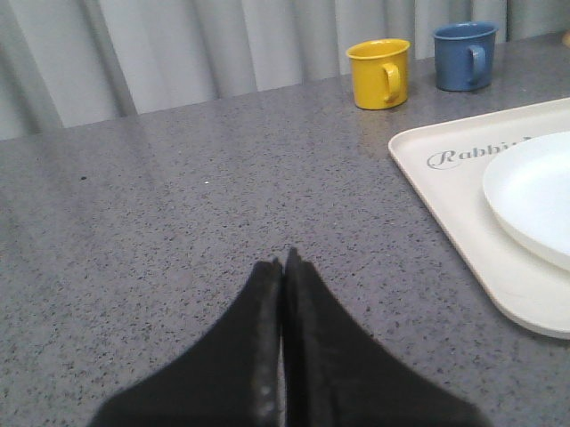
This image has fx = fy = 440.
How far is the spot at 218,258 from where the picture was taken, in cm? Digits only. -> 34.4
Estimate the camera's range to the spot at 530,238. [cm] Digits only. -> 27.1
Let me know the depth of the spot at 465,391. [cm] Digits only. -> 21.6
